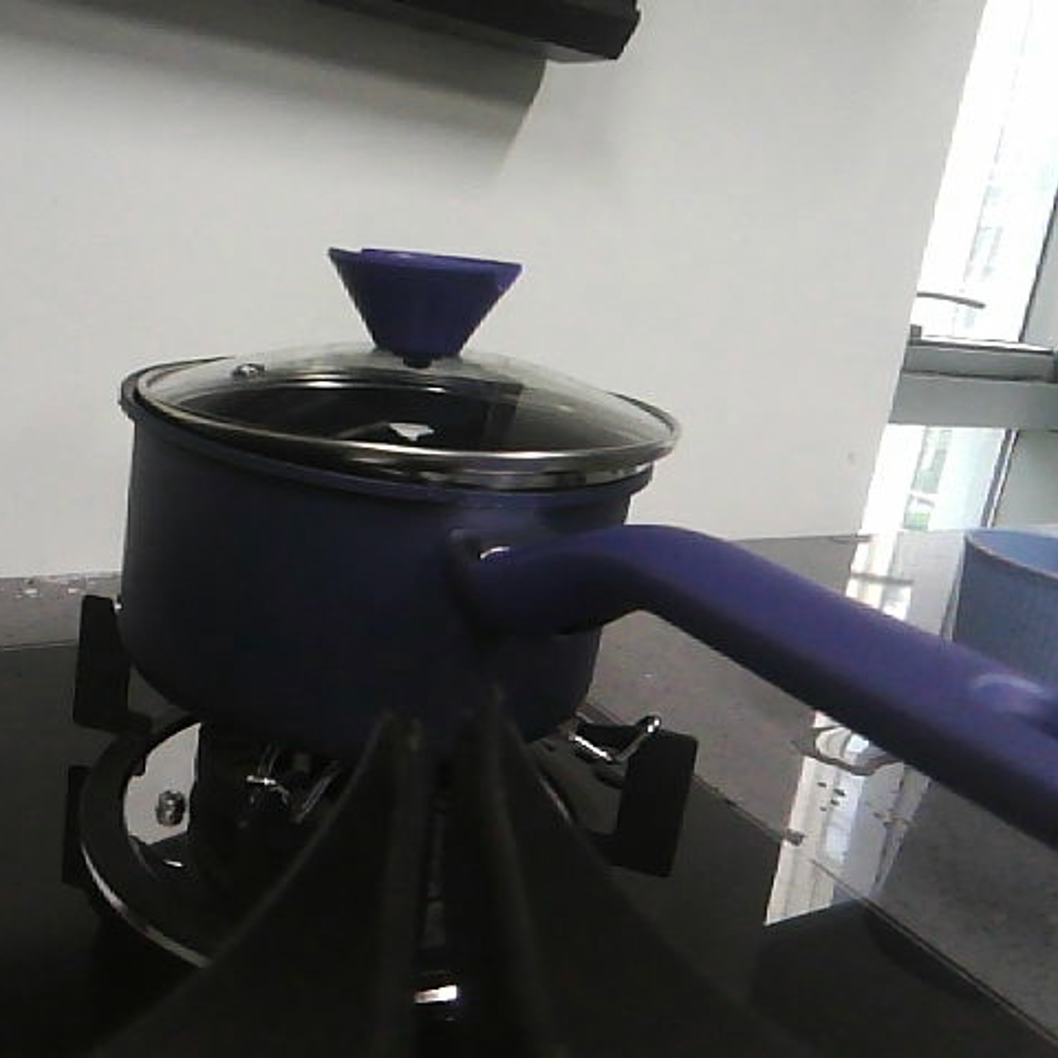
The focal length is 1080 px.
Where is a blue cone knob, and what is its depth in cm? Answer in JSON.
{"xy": [424, 303], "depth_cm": 32.8}
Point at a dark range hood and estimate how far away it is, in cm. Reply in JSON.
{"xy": [574, 31], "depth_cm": 56.3}
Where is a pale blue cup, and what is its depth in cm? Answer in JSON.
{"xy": [1054, 607], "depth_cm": 44.4}
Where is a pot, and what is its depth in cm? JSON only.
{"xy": [373, 530], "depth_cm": 28.0}
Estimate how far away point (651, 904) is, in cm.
37.1
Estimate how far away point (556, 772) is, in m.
0.391
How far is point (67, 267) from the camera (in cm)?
51.3
